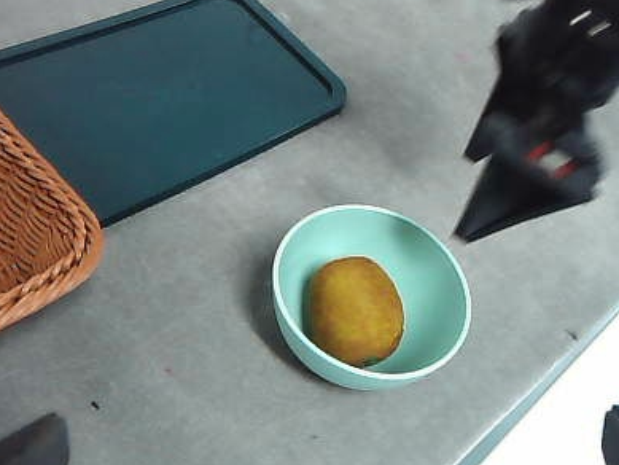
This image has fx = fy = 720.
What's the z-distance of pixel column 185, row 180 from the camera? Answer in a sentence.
The camera's distance to pixel column 185, row 180 comes out to 49.5 cm.

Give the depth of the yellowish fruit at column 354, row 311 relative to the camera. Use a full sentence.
The depth of the yellowish fruit at column 354, row 311 is 41.8 cm.

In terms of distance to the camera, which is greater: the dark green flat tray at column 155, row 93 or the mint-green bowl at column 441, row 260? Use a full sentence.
Between the dark green flat tray at column 155, row 93 and the mint-green bowl at column 441, row 260, the more distant from the lens is the dark green flat tray.

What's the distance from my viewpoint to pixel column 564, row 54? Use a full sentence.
The camera sees pixel column 564, row 54 at a depth of 36.5 cm.

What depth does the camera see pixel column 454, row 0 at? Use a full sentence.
The camera sees pixel column 454, row 0 at a depth of 72.8 cm.

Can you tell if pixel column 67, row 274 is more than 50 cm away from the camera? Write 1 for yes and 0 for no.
0

